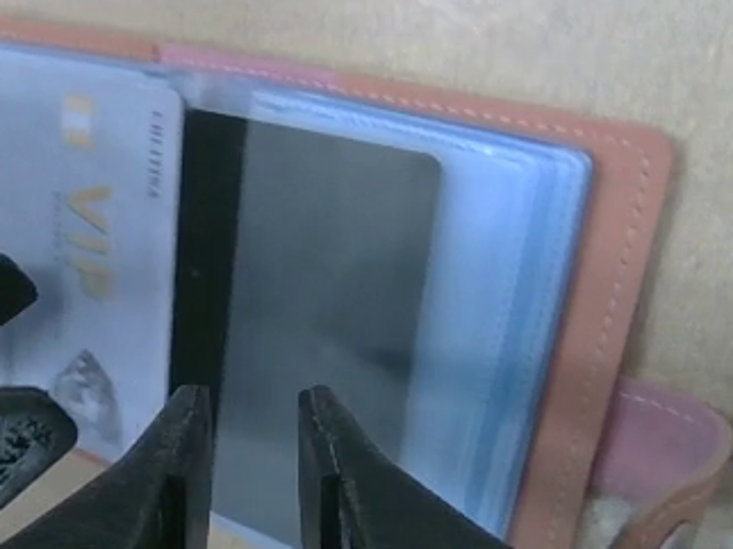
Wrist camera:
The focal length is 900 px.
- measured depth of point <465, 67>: 16 cm
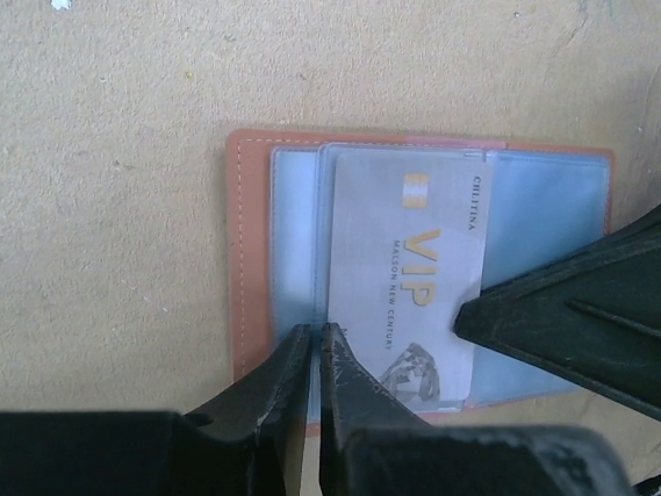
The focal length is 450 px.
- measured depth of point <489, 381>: 18 cm
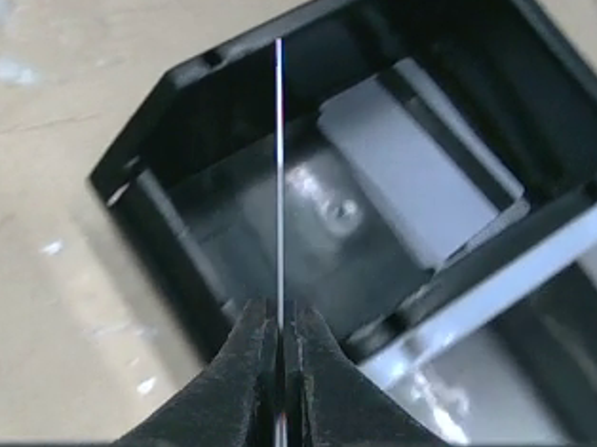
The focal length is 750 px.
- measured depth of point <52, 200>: 32 cm
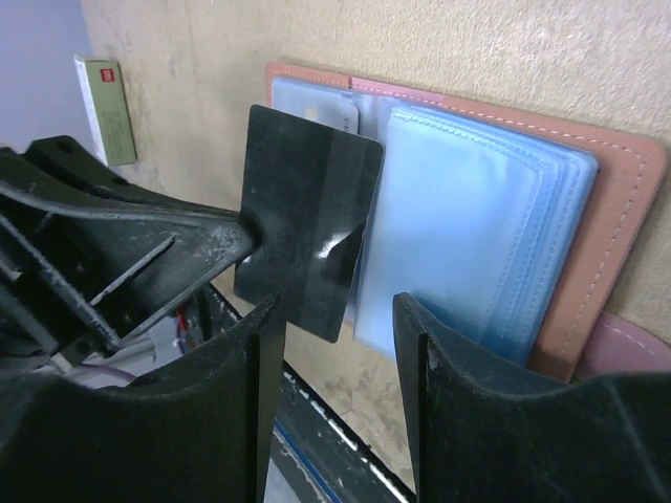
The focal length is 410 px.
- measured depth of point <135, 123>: 45 cm
